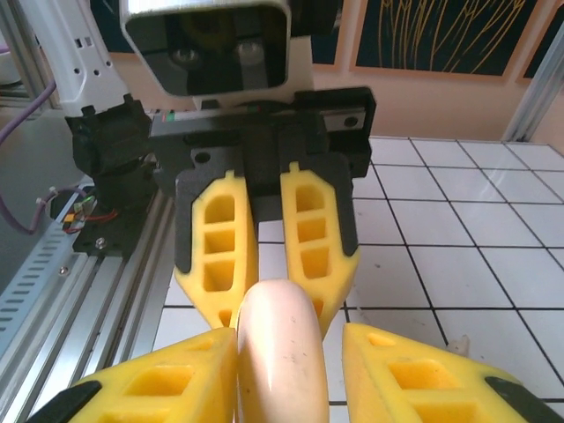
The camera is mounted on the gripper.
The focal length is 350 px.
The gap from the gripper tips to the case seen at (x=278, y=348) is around 0.011 m.
